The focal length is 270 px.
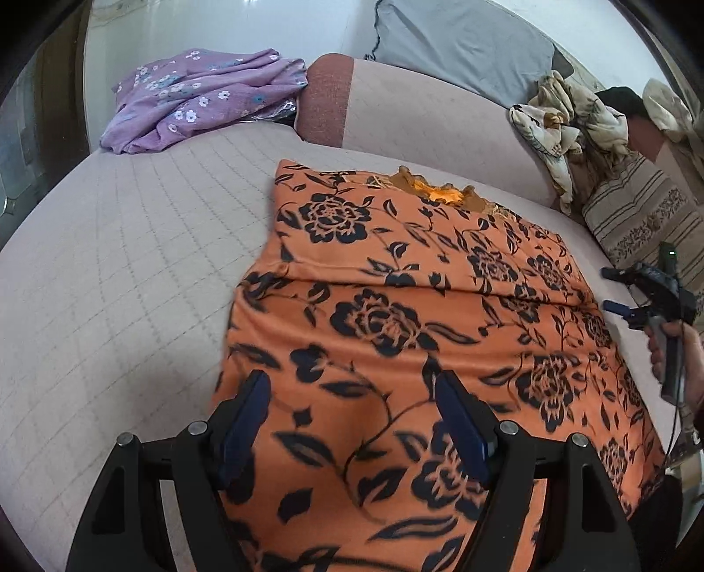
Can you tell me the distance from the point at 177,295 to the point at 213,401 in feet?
0.315

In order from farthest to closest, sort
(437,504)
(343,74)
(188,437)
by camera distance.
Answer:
(343,74) > (437,504) > (188,437)

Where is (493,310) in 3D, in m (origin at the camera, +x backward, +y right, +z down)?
(-0.229, 0.132, 0.011)

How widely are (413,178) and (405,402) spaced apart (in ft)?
1.020

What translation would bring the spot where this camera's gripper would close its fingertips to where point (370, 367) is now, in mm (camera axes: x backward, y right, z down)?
(-34, 11, 8)

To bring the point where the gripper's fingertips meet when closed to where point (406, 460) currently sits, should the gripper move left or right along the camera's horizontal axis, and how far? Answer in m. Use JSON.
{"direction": "right", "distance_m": 0.030}

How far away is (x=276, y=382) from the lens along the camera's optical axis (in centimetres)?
14.8

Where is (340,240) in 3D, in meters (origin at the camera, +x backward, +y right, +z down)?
(-0.225, -0.011, -0.050)

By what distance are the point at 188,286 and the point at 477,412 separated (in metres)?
0.209

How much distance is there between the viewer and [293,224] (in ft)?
0.737

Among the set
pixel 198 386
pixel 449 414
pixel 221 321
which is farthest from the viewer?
pixel 221 321

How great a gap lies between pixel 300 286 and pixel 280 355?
0.061m

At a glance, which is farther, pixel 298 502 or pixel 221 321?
pixel 221 321

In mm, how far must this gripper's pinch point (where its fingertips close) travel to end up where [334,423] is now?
38

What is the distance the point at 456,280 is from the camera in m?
0.229

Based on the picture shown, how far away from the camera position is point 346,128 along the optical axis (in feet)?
1.495

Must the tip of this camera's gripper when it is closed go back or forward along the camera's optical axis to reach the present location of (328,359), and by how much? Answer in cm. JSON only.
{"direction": "forward", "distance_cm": 3.3}

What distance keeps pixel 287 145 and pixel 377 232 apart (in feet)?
0.941

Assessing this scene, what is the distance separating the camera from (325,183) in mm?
284

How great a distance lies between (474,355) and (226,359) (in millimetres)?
171

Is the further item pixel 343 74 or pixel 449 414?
pixel 343 74

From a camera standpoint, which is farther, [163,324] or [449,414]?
[163,324]

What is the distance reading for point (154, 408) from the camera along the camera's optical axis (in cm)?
12.2

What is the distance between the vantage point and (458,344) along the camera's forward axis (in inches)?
7.49

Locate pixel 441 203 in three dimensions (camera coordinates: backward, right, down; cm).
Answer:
(-31.2, 11.2, -12.1)

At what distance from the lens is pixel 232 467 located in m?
0.064

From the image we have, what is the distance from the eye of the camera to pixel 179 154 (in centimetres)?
32.3
